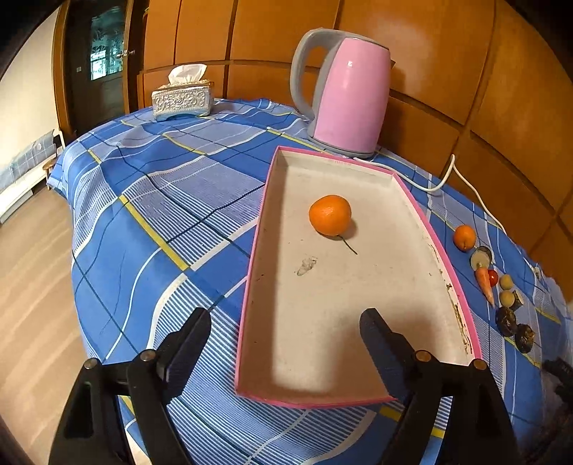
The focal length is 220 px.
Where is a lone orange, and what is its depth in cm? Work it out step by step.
Position in the image: (330, 215)
Endpoints: (308, 215), (351, 215)
Apparent size = 351 - 308 = 43 px
Actual size ~ 3.9 cm
Depth = focal length * actual size / apparent size = 220 * 3.9 / 43 = 20.0 cm
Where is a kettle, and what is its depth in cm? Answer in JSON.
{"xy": [349, 93], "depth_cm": 28.8}
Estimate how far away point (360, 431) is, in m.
0.101
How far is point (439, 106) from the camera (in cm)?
33.2
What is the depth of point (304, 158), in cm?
29.2
